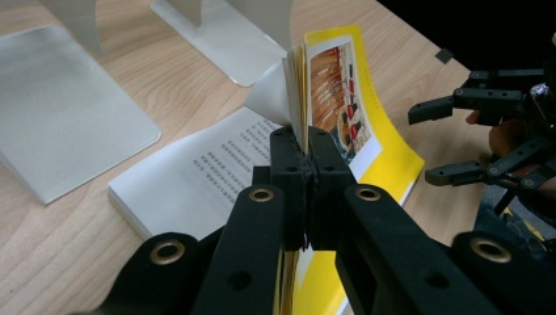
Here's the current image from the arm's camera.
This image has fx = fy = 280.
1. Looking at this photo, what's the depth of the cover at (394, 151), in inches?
10.3 in
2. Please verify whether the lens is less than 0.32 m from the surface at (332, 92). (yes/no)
yes
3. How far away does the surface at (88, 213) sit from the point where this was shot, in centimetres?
16.9 cm
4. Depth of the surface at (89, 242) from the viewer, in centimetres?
16.1 cm
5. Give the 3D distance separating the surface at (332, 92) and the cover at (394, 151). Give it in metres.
0.103 m
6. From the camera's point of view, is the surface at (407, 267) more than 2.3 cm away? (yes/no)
yes
